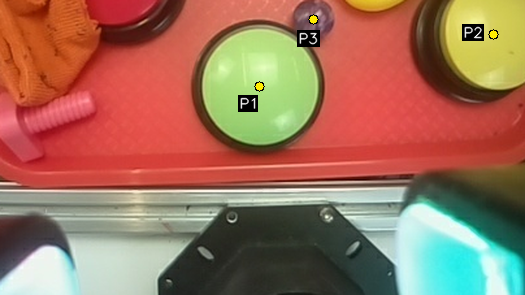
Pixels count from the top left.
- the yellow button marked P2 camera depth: 26.2 centimetres.
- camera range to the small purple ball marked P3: 27.1 centimetres.
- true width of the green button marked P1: 8.2 centimetres.
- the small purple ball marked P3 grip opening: 2.5 centimetres.
